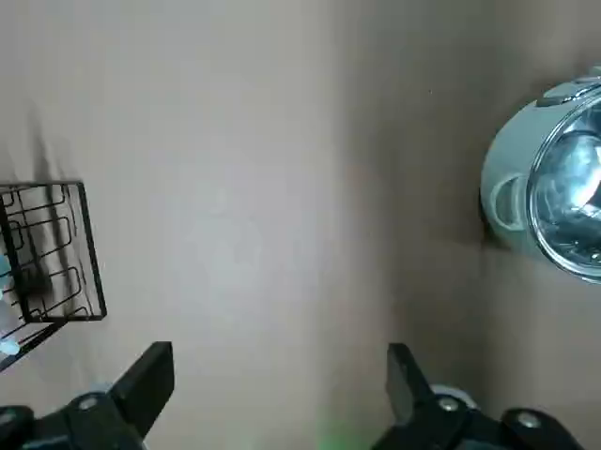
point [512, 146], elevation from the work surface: 8 cm
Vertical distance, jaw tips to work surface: 42 cm
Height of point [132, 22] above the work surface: 0 cm
